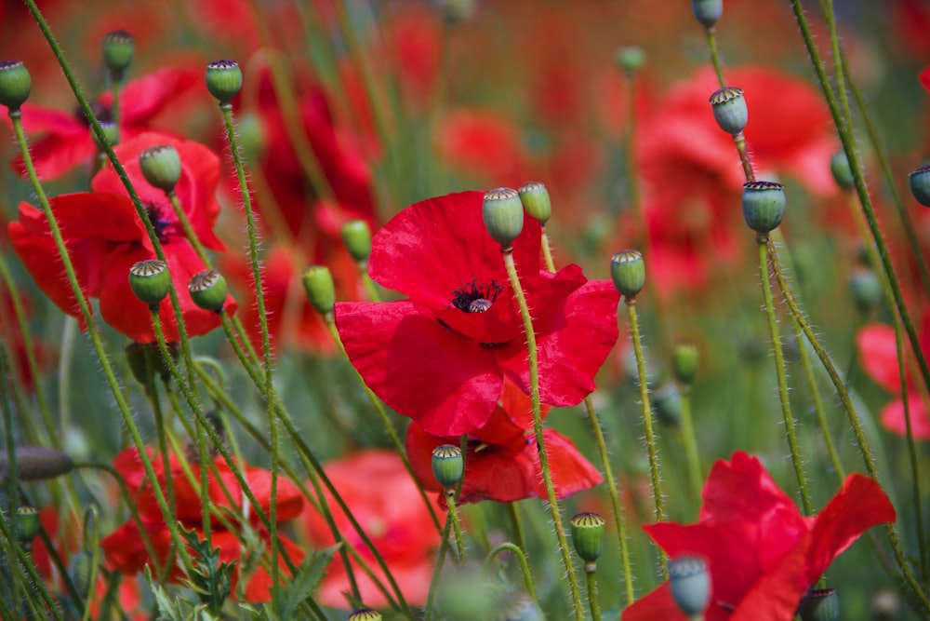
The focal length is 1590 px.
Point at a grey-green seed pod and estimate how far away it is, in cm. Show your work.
Pixel: (502, 215)
Edges: (499, 187), (506, 248)
Span in pixels = sqrt((506 - 499)**2 + (248 - 187)**2) = 61 px
True span ~ 1.6 cm
Distance = focal length * true span / span in pixels = 1590 * 1.6 / 61 = 41.7 cm
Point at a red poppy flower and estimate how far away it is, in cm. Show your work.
Pixel: (467, 343)
Edges: (338, 303), (615, 340)
Span in pixels = sqrt((615 - 338)**2 + (340 - 303)**2) = 279 px
True span ~ 7.8 cm
Distance = focal length * true span / span in pixels = 1590 * 7.8 / 279 = 44.5 cm
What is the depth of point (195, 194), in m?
0.497
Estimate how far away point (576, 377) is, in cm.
43.7
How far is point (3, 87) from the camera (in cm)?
44.7
